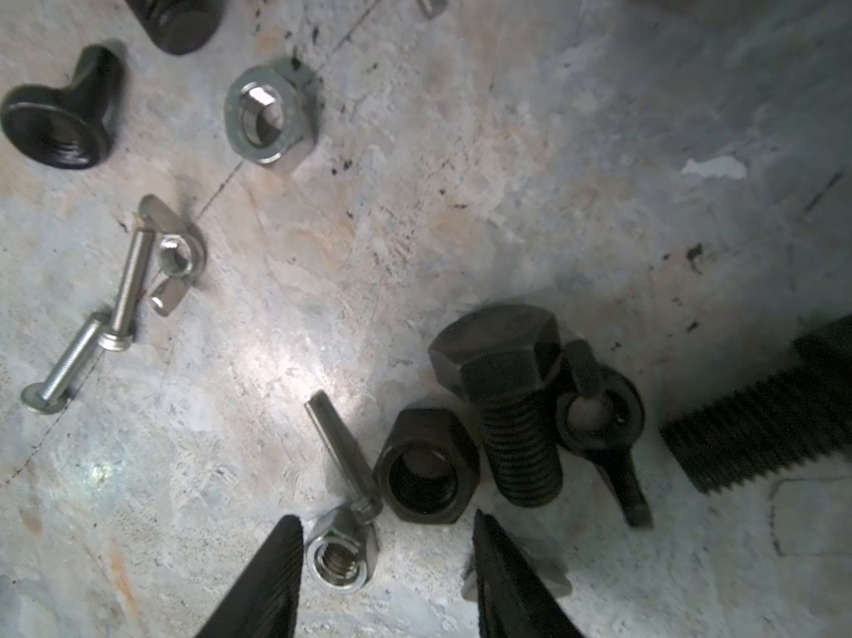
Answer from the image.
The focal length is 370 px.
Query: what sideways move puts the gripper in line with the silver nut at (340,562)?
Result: About 0.01 metres to the left.
